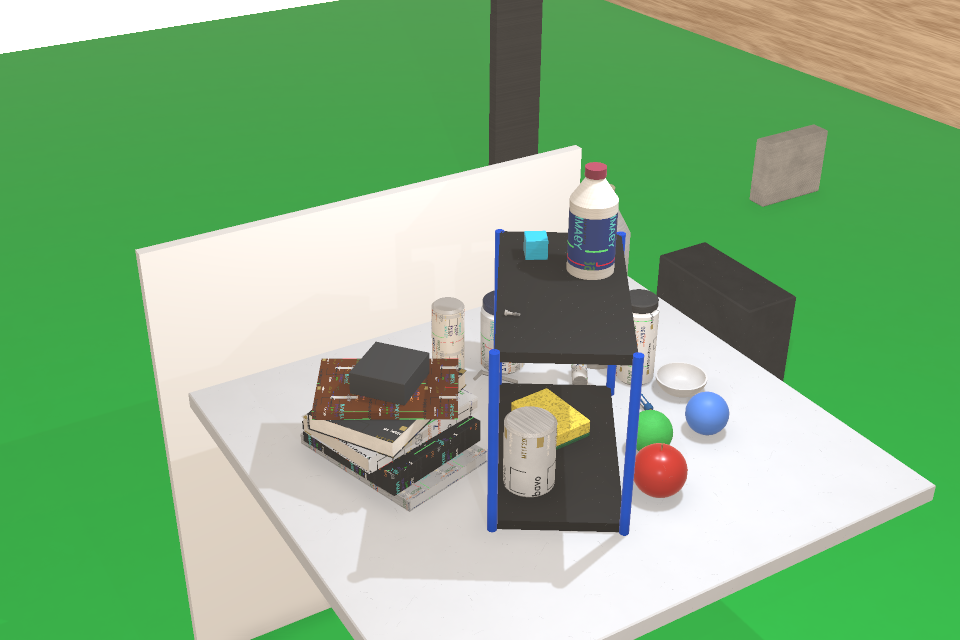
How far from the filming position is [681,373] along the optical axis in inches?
80.01

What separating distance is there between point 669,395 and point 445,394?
0.418 metres

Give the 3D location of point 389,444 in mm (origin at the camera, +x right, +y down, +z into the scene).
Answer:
(-124, 171, 1707)

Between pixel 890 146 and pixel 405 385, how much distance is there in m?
3.524

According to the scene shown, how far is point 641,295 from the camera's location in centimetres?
197.2

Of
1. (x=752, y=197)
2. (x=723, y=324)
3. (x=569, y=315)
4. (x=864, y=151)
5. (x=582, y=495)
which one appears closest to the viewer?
(x=569, y=315)

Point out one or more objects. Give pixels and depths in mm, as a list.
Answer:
- cube [535,245]: 1768 mm
- can [448,329]: 1973 mm

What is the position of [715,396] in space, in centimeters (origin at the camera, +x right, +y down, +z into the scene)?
(35.7, 11.6, 188.0)

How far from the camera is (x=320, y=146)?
15.465 feet

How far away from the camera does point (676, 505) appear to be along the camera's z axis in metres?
1.759

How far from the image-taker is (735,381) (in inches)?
80.11

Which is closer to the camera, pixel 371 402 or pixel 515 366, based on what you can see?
pixel 371 402

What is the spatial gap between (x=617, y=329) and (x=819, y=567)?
4.361 feet

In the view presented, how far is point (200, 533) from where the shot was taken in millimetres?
2318

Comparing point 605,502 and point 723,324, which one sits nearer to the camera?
point 605,502

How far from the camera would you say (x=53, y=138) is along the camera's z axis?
4767mm

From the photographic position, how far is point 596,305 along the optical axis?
5.476 ft

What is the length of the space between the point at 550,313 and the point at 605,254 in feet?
0.431
